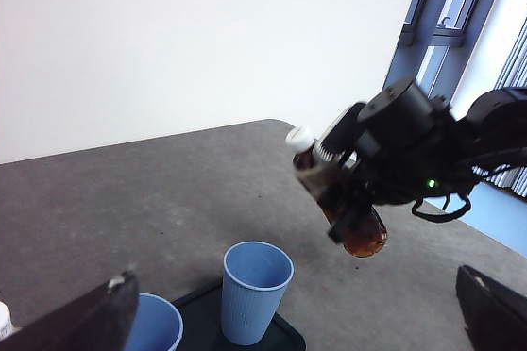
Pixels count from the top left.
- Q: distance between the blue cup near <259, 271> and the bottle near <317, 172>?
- The distance is about 6.2 inches.
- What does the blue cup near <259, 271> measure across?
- 2.8 inches, roughly.
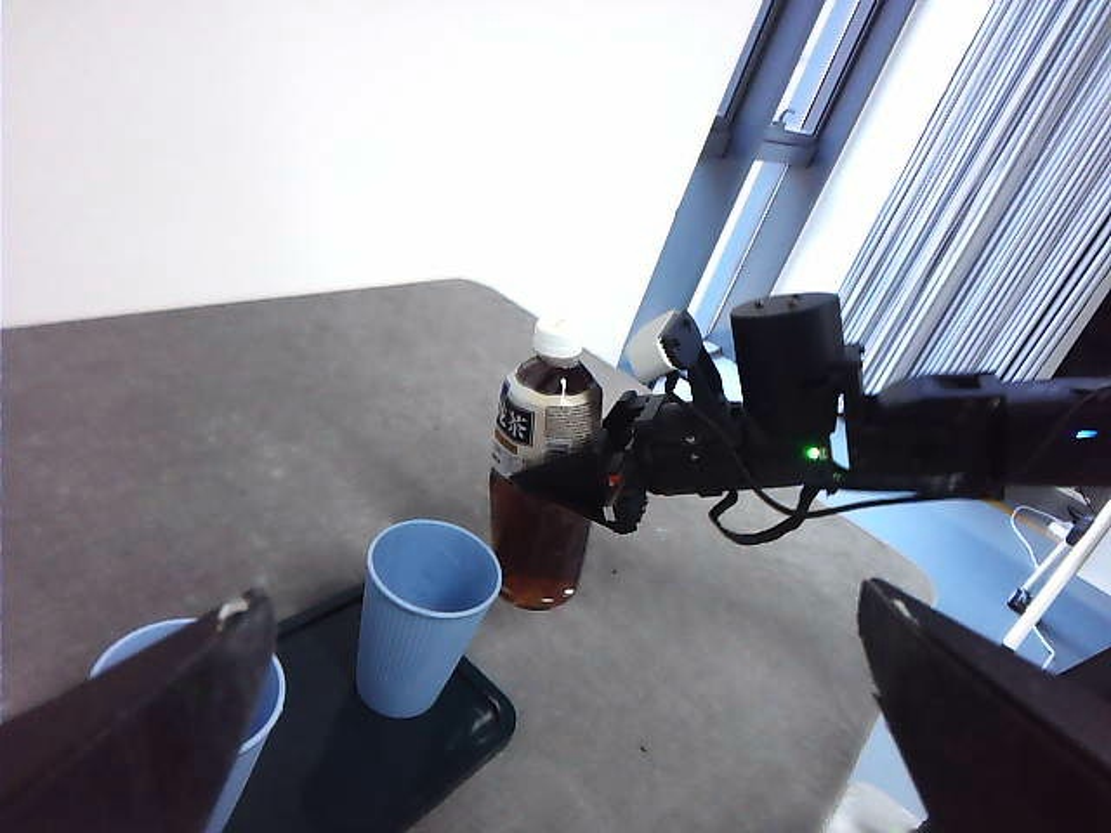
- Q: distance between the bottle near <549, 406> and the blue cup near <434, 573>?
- The distance is about 5.4 inches.
